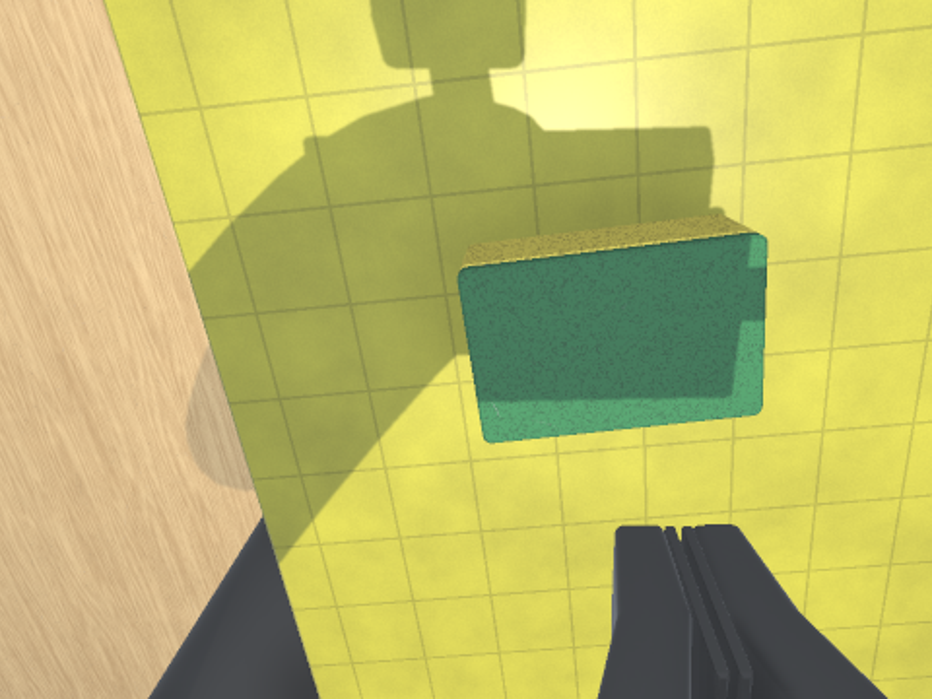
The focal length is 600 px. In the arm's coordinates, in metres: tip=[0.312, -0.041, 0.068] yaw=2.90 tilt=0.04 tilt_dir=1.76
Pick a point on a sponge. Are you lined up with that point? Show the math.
Sponge: at (616, 327)
Going straight down, the gripper lands at: (592, 333)
Error right in the image ≈ 0.008 m
Error up in the image ≈ 0.001 m
Image right, in the arm's axes = (cos(yaw), sin(yaw)) = (cos(2.90), sin(2.90)) = (-0.971, 0.239)
Image up, in the arm's axes = (-sin(yaw), cos(yaw)) = (-0.239, -0.971)
Move = error right × image right + error up × image up = 0.008 × (-0.971, 0.239) + 0.001 × (-0.239, -0.971) = (-0.008, 0.001) m
Target = tip + move = (0.312, -0.041) + (-0.008, 0.001) = (0.304, -0.040) m
Length of the move = √((-0.008)² + 0.001²) = 0.008 m
Lined up (within 0.02 m)? 0.008 < 0.02, so yes
